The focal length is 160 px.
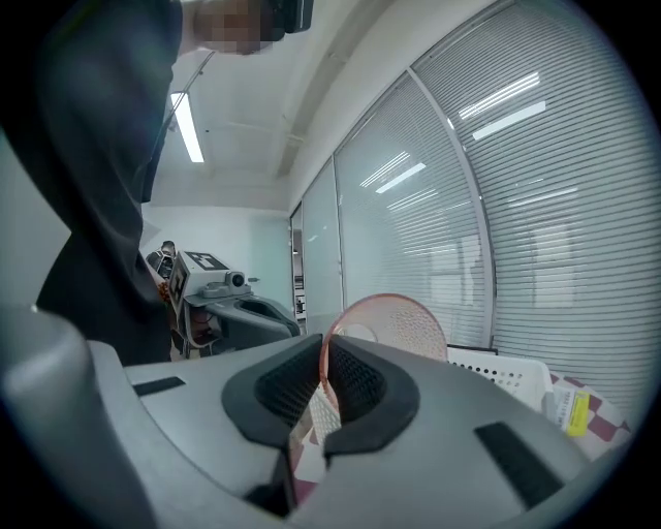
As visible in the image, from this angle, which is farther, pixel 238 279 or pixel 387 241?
pixel 387 241

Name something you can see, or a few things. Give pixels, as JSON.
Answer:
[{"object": "translucent pink plastic cup", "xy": [398, 322]}]

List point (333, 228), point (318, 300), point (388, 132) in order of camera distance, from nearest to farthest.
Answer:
point (388, 132)
point (333, 228)
point (318, 300)

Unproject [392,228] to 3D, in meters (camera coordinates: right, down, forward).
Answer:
(0.399, -0.211, 0.945)

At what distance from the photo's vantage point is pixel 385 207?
0.991 meters

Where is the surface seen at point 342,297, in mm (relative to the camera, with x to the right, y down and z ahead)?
(113, 334, 1454)

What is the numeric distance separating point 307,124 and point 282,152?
72.1 centimetres

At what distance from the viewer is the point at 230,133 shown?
6.579 ft

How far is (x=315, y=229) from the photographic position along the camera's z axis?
6.615ft

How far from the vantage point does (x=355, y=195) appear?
1.270 meters

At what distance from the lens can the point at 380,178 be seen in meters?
1.011

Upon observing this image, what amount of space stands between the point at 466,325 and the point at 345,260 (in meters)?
1.054

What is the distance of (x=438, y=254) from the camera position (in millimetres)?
688

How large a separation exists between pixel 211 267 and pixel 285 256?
318.8 centimetres

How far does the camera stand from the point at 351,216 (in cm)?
133.7

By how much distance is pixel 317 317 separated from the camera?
197.5 cm

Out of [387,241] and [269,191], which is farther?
[269,191]

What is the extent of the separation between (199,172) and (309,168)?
8.459 ft
